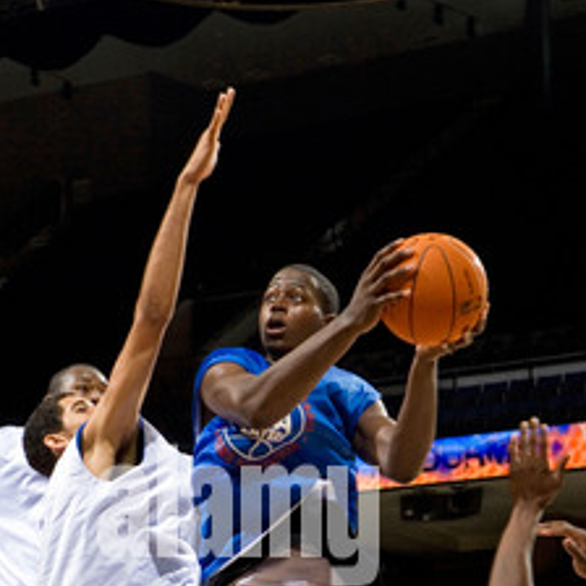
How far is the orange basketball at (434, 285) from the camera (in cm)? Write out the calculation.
Endpoints: (434, 232), (435, 350)
Physical size: about 30.1 cm
Size in pixels = sqrt((435 - 434)^2 + (350 - 232)^2) = 118 px
Focal length: about 1760 px
Depth = focal length * physical size / size in pixels = 1760 * 30.1 / 118 = 448.9 cm
